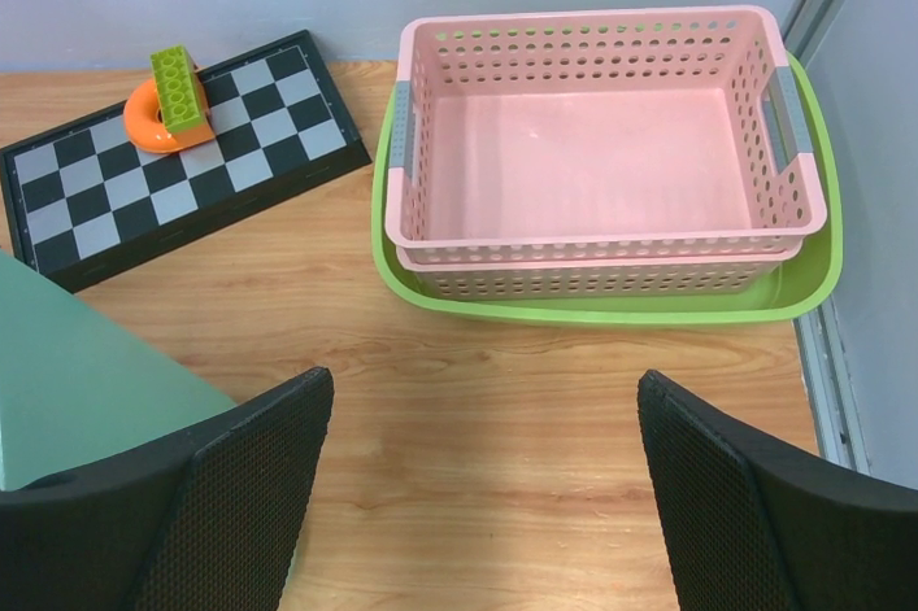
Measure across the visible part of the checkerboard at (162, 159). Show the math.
True span ≈ 30.1 cm
Opposite edges: (15, 218), (328, 94)
Span in the image = √((328 − 15)² + (218 − 94)²) = 337 px
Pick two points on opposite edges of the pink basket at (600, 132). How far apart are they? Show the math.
True span ≈ 29.5 cm
Opposite edges: (392, 142), (806, 129)
Span in the image = √((806 − 392)² + (142 − 129)²) = 414 px
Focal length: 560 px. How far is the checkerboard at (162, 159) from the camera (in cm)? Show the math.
Depth = focal length × true span / span in the image = 560 × 30.1 / 337 = 50.0 cm
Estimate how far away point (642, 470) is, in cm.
43.0
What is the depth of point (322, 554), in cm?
41.7
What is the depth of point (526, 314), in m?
0.397
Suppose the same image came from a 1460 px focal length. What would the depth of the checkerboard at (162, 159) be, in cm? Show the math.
Depth = focal length × true span / span in the image = 1460 × 30.1 / 337 = 130.4 cm
